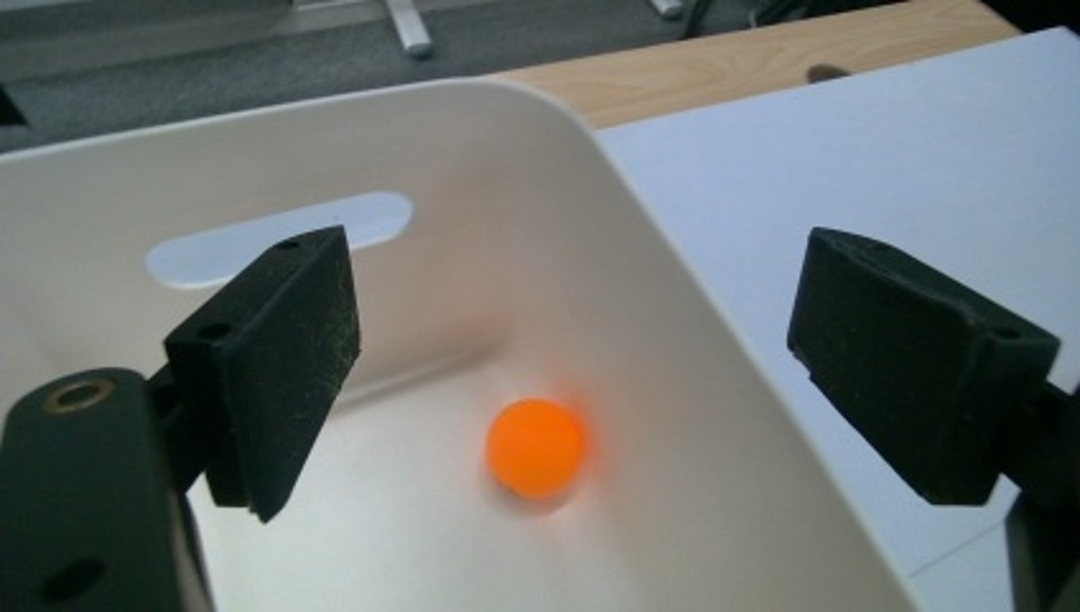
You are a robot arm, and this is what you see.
Tell me how wide the orange ball is. Measure in millimetres.
My estimate is 40 millimetres.

From the bin at (711, 383), how far is the orange ball at (536, 447)? Measure in millimetres.
That's roughly 112 millimetres.

